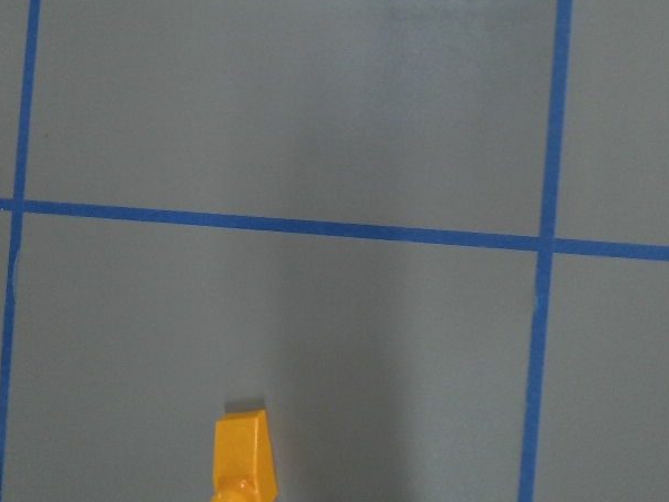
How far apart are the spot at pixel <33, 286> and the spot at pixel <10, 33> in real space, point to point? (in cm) about 20.3 cm
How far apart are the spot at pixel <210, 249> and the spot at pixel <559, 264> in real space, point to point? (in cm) about 24.6 cm
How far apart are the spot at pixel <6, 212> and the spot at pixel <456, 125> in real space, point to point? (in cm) about 35.5 cm
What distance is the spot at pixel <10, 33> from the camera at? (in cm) about 41.0 cm
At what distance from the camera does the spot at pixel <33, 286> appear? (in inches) about 16.0 in
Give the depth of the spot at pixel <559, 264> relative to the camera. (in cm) about 34.4 cm
